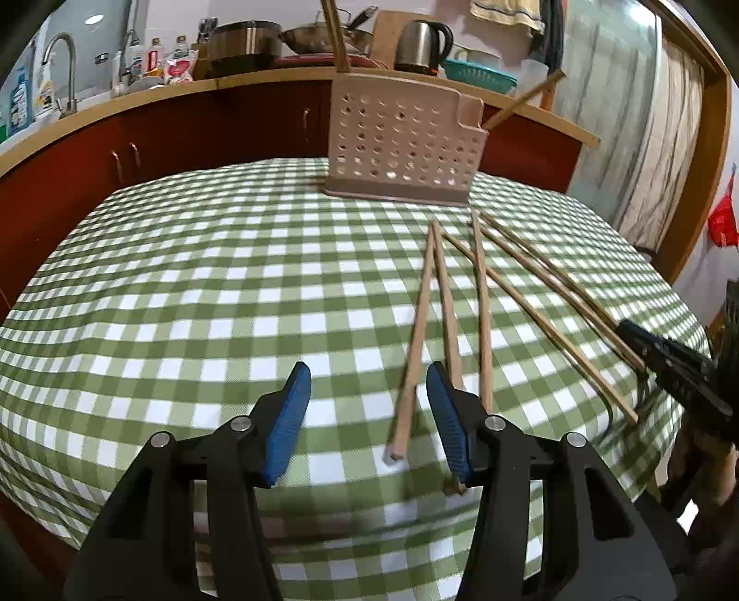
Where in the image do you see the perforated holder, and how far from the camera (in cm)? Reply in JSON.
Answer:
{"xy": [402, 139], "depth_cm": 27.2}

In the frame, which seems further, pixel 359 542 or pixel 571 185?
pixel 571 185

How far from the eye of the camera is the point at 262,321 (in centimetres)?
16.5

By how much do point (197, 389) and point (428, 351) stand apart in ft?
0.430

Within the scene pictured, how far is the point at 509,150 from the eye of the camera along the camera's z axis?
2.018 feet

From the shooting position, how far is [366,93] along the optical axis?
0.235 metres

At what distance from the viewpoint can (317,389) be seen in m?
0.137

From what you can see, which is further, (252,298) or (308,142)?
(308,142)

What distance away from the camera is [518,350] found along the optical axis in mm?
168

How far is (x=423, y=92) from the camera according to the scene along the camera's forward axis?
0.234m

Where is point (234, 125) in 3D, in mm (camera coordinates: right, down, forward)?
(-419, -536, 691)

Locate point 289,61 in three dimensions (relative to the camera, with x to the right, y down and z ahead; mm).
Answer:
(-249, -733, 628)

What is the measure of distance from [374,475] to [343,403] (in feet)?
0.129

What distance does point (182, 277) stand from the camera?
0.608 ft

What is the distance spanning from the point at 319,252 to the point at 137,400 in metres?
0.172

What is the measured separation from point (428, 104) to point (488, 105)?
1.561 ft

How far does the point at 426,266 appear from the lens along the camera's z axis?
220mm

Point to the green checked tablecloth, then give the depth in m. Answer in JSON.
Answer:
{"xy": [231, 301], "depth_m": 0.174}

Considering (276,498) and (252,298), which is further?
(252,298)
